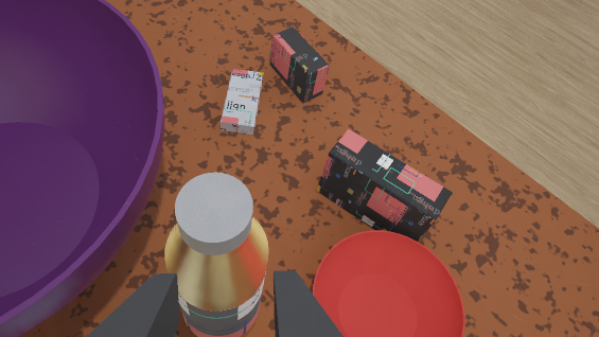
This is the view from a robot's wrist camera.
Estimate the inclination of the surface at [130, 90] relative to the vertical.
28°.
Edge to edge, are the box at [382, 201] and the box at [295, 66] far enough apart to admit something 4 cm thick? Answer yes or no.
Yes.
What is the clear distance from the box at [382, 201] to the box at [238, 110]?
7 cm.
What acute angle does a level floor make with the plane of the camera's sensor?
32°.
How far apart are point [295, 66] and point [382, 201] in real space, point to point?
14 cm.
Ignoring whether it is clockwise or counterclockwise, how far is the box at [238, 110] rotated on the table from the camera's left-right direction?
85°.
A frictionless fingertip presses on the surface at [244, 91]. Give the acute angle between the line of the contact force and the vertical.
0°.
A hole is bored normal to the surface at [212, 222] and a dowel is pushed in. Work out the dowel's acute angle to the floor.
90°.
